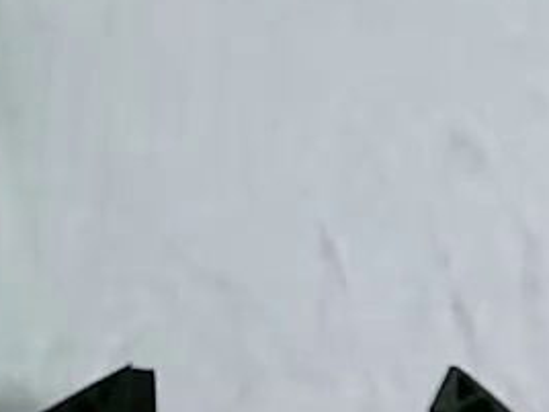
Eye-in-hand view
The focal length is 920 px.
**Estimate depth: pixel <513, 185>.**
9.8 in

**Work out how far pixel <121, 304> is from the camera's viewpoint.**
9.7 in

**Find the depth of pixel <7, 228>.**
9.7 in

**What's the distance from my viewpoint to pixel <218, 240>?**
9.7 in

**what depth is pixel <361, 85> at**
9.8 in

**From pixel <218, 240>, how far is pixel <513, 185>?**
3.1 in

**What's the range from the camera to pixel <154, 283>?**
9.7 in

